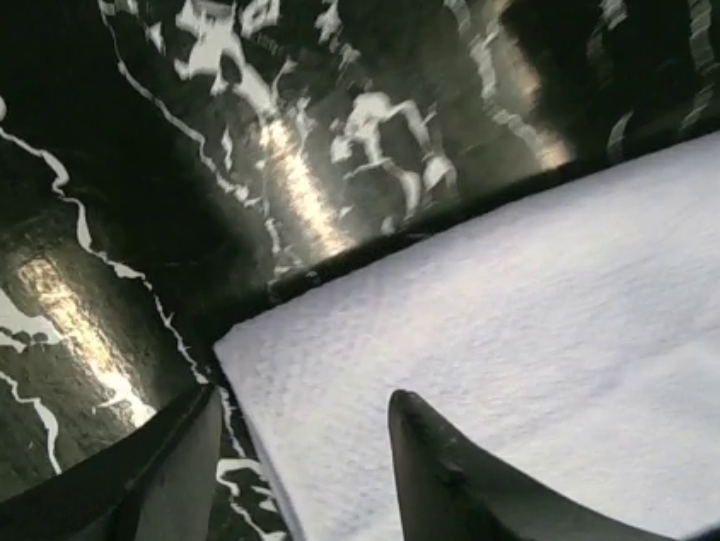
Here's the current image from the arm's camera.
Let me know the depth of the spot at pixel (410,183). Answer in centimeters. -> 22.5cm
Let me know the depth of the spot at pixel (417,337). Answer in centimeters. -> 23.5cm
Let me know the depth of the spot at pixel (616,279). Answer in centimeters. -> 25.2cm
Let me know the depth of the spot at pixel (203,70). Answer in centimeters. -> 19.6cm
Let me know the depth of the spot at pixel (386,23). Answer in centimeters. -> 20.9cm
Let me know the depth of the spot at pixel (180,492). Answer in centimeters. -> 10.3cm
